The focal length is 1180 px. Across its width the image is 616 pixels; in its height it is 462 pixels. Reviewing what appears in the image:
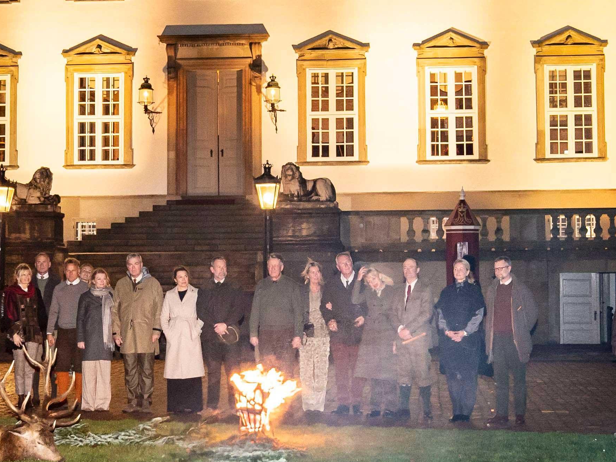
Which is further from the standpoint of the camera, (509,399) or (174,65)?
(174,65)

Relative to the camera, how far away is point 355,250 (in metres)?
24.3

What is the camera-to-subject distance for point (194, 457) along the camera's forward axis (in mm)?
10899

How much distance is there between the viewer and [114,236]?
26276mm

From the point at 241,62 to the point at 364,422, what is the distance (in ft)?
54.4

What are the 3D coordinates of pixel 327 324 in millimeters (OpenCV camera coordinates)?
(217, 1123, 14303)

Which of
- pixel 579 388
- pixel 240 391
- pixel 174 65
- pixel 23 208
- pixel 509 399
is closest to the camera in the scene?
pixel 240 391

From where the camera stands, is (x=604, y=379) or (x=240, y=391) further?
(x=604, y=379)

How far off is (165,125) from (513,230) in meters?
9.13

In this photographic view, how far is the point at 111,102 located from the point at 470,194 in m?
9.19

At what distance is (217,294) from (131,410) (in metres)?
1.78

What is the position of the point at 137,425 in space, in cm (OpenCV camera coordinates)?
(-190, 217, 1304)

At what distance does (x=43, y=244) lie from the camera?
75.7ft

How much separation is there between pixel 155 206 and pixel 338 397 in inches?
590

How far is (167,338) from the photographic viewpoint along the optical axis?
14054 millimetres

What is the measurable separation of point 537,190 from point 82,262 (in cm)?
1177

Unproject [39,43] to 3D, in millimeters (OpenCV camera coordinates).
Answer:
(-6788, -4766, 29302)

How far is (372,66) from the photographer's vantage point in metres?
29.7

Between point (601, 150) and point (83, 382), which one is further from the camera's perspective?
point (601, 150)

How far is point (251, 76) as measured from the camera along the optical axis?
29024mm

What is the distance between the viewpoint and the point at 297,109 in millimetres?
29582

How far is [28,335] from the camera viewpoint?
572 inches

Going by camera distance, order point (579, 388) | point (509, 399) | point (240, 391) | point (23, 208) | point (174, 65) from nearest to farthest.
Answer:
point (240, 391)
point (509, 399)
point (579, 388)
point (23, 208)
point (174, 65)
